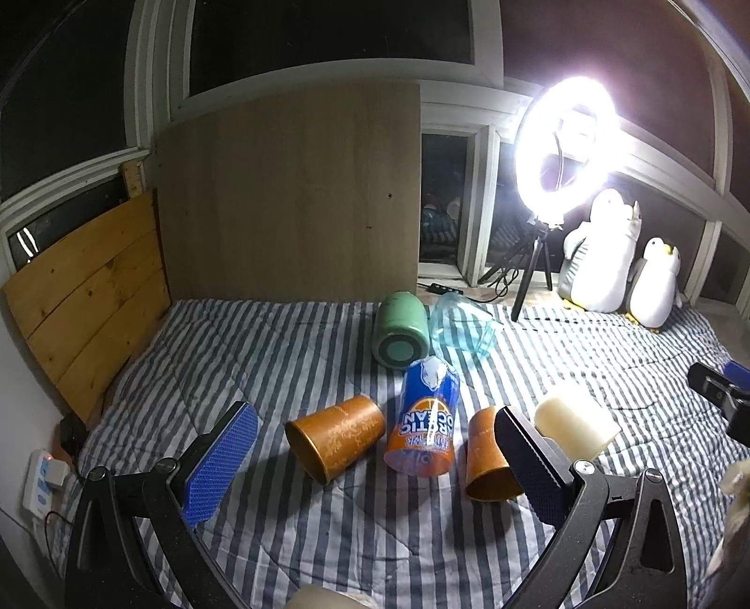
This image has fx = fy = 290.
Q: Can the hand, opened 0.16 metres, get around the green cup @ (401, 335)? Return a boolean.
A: true
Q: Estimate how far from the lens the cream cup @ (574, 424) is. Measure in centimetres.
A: 24.0
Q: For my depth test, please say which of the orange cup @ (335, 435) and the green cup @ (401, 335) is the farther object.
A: green cup
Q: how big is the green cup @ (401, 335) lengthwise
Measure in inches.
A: 4.7
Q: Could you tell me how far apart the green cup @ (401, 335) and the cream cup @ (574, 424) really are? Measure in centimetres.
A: 23.9
